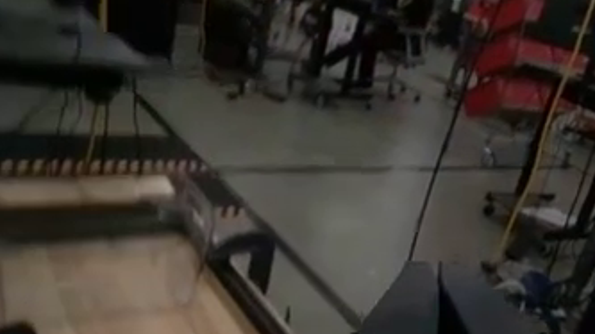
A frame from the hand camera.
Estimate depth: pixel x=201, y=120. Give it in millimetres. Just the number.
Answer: 3819
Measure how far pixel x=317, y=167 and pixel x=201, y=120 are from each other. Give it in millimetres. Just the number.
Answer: 843
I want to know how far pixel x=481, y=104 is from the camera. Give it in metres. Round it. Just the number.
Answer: 4.06
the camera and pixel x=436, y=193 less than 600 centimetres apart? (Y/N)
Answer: Y
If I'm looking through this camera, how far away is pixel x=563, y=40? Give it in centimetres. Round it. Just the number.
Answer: 296
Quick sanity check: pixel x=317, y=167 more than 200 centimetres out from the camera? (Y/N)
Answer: Y
